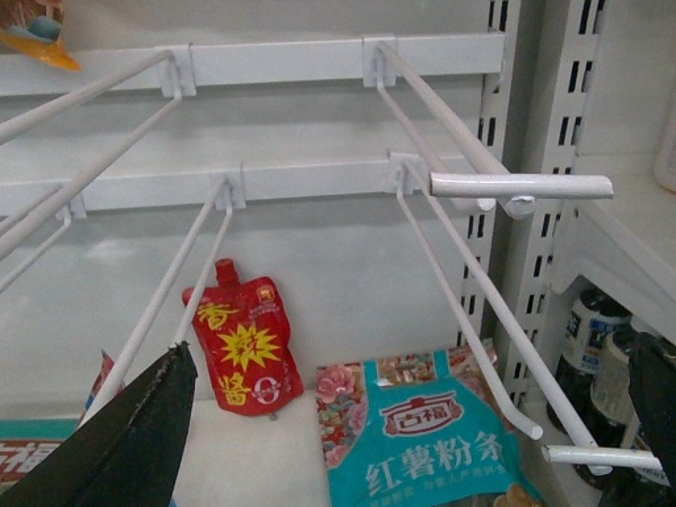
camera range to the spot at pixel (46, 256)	49 centimetres
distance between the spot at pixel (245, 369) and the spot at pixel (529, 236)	32 centimetres
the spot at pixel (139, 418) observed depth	8 centimetres
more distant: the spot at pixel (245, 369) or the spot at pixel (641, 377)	The spot at pixel (245, 369)
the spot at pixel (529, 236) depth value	54 centimetres
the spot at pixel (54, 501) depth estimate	7 centimetres
